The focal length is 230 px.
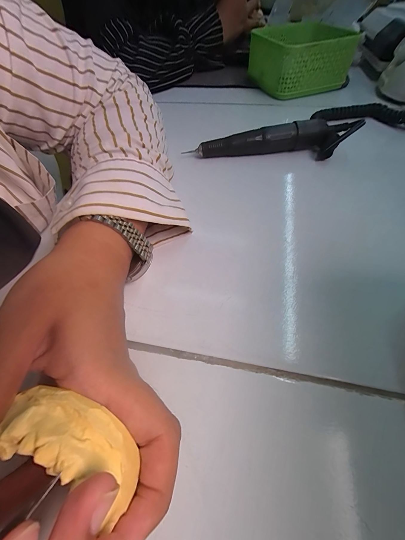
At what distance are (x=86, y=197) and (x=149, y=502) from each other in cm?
15.3

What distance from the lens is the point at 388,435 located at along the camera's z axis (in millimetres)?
124

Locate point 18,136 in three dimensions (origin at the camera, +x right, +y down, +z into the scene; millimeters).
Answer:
(-154, -112, 196)

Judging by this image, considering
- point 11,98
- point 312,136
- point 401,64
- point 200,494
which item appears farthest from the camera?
point 401,64

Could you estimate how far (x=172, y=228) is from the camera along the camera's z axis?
0.711 feet

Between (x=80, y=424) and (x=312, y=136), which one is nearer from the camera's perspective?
(x=80, y=424)

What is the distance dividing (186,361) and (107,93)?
24.0 cm

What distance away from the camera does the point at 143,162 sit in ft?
0.594

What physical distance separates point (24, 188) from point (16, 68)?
0.080 meters

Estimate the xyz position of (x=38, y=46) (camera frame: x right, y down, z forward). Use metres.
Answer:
(-0.118, -0.162, 0.170)

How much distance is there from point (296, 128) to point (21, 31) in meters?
0.250

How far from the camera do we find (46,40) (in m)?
0.174

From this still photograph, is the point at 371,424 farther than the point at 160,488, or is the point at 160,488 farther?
the point at 371,424

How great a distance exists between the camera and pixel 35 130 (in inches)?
7.78

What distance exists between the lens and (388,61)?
1.225 feet

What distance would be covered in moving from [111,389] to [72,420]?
0.015m

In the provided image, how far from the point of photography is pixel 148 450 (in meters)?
0.091

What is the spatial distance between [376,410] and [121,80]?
0.318m

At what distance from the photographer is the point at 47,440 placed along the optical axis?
0.241ft

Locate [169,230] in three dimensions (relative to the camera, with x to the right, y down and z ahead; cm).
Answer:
(-3.0, -3.6, 21.6)

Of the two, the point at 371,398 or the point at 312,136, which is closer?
the point at 371,398

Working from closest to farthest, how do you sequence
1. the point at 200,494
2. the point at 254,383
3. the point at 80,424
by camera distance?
1. the point at 80,424
2. the point at 200,494
3. the point at 254,383

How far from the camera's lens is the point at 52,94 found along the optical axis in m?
0.185
